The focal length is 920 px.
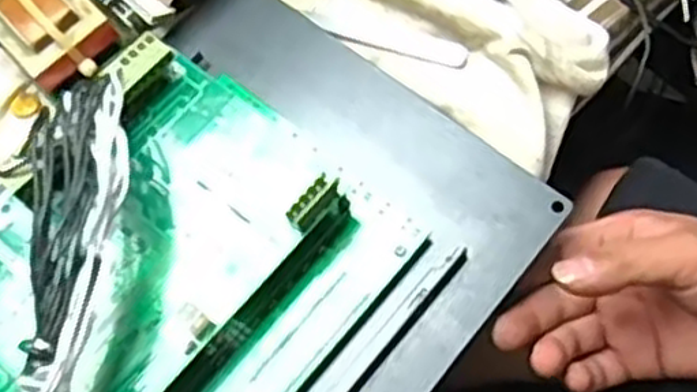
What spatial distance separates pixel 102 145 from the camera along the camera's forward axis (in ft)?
1.292

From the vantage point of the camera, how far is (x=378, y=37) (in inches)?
19.48

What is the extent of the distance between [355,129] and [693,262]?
0.582 feet

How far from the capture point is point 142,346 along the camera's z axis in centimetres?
40.3

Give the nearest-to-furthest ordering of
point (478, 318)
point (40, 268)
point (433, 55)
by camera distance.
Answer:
1. point (40, 268)
2. point (478, 318)
3. point (433, 55)

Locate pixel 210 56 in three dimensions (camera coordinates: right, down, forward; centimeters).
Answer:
(-7.0, -7.3, 48.5)

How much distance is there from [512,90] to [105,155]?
0.195m

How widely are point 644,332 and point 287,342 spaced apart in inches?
7.08

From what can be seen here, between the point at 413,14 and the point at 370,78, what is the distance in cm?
4.2

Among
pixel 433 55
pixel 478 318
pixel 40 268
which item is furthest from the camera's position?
pixel 433 55

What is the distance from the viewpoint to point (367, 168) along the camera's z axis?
0.451 meters

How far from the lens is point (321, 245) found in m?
0.437

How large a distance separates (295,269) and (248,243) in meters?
0.032

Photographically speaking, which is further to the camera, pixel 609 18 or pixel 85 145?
pixel 609 18

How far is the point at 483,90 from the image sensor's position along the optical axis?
1.512ft

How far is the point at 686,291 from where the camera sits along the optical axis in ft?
1.358

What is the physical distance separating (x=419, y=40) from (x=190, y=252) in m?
0.164

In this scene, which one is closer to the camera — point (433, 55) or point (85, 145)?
point (85, 145)

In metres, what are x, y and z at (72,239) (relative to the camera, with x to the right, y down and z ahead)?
(-0.105, 0.016, 0.374)

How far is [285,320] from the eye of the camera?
1.390ft

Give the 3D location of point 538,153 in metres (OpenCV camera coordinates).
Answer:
(0.096, -0.021, 0.455)

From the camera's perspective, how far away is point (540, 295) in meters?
0.454
